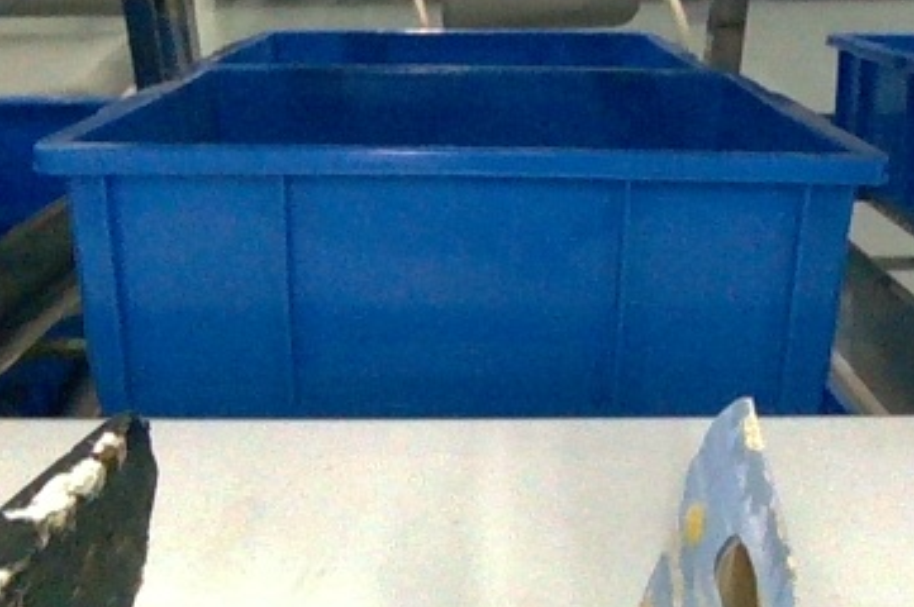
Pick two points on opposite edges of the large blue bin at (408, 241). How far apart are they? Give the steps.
True size ≈ 42.9 cm
Opposite edges: (77, 241), (844, 241)
Size in the image = 844 - 77 = 767 px
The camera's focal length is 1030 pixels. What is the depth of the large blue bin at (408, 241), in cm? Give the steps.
Distance = focal length * true size / size in the image = 1030 * 42.9 / 767 = 57.6 cm
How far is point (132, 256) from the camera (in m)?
0.57
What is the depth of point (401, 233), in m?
0.57
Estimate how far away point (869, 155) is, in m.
0.55
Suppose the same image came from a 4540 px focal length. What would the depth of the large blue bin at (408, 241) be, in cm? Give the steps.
Distance = focal length * true size / size in the image = 4540 * 42.9 / 767 = 253.9 cm
